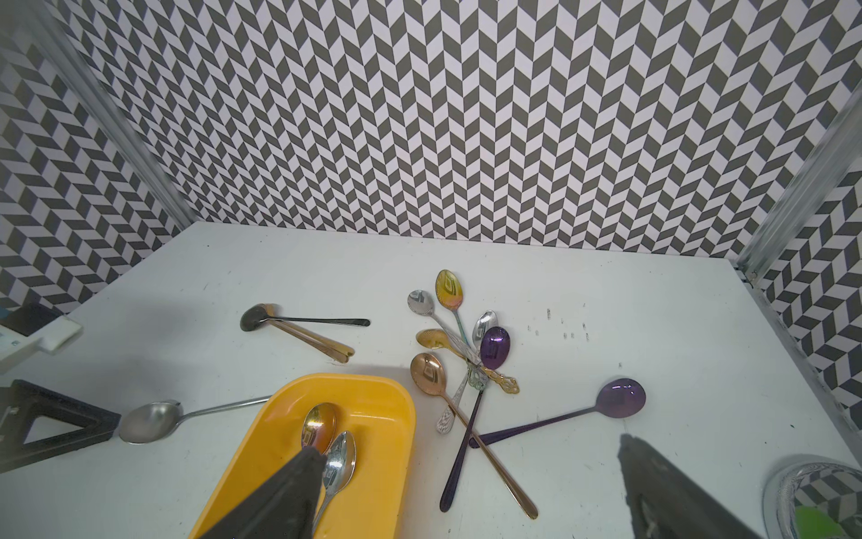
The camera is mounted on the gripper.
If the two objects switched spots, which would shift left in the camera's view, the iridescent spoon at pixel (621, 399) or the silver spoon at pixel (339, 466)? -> the iridescent spoon
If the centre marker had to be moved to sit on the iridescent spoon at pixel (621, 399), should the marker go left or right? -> right
